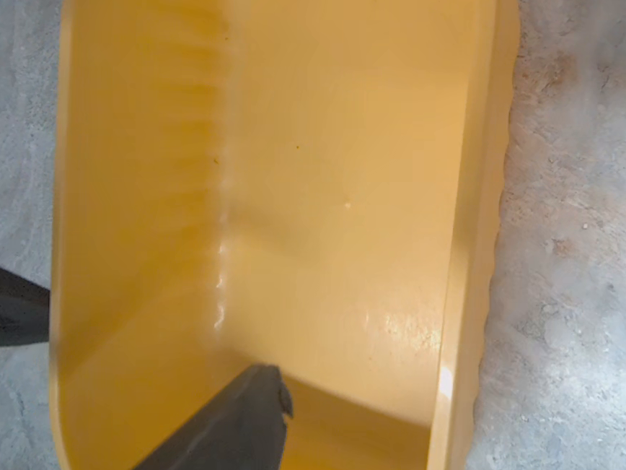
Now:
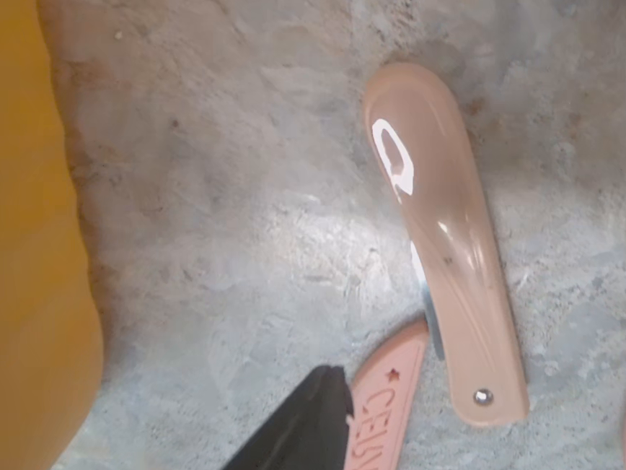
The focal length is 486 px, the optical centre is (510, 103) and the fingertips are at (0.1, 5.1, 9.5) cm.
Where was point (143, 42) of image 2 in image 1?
[599, 231]
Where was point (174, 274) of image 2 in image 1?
[595, 392]
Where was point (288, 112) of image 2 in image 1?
out of view
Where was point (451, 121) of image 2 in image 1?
out of view
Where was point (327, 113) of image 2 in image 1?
out of view
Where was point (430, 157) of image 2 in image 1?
out of view
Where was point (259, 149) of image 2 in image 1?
out of view
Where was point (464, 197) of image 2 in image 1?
out of view
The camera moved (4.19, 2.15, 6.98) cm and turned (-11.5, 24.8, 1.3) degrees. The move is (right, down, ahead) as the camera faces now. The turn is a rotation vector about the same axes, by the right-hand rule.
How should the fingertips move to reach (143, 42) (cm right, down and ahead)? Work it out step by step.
Same point in image 1: (599, 231)
Lens distortion: small
Without the rotation = (599, 231) rotated by (11.5, -24.8, -1.3) degrees = (387, 131)
Shift in x = 387 - 143 = 244 px
Pixels from centre = 387 - 510 = -123 px
Depth = (focal length * move right - pixels from centre * move ahead) / shift = (486 * 4.19 - (-123) * 6.98) / 244 = (2036.34 - (-858.54)) / 244 = 2894.88 / 244 = 11.9 cm
Right of the camera = (x - centre x) * depth / focal length = (143 - 510) * 11.9 / 486 = -9.0 cm
Down from the camera = (y - centre y) * depth / focal length = (42 - 103) * 11.9 / 486 = -1.5 cm
From the fingertips = (right, down, depth) - fingertips = (-9.0, -1.5, 11.9) - (0.1, 5.1, 9.5) = (-9.1, -6.6, 2.4) cm
Is that point where the fingertips would close? no
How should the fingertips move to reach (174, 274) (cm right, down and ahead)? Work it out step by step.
Same point in image 1: (595, 392)
Lens distortion: small
Without the rotation = (595, 392) rotated by (11.5, -24.8, -1.3) degrees = (387, 276)
Shift in x = 387 - 174 = 213 px
Pixels from centre = 387 - 510 = -123 px
Depth = (focal length * move right - pixels from centre * move ahead) / shift = (486 * 4.19 - (-123) * 6.98) / 213 = (2036.34 - (-858.54)) / 213 = 2894.88 / 213 = 13.6 cm
Right of the camera: about -9.4 cm
Down from the camera: about 4.4 cm
From the fingertips = (right, down, depth) - fingertips = (-9.4, 4.4, 13.6) - (0.1, 5.1, 9.5) = (-9.5, -0.7, 4.1) cm
Is that point where the fingertips would close? no
